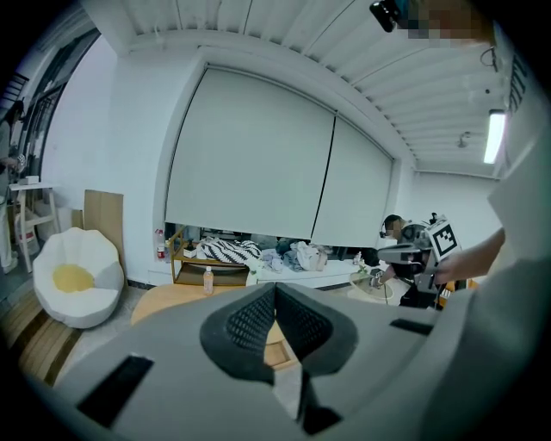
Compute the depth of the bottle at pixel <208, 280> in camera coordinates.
75 centimeters.
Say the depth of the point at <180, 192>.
113 centimeters.
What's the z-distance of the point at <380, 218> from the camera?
230 centimeters.
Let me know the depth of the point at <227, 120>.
113 centimeters.
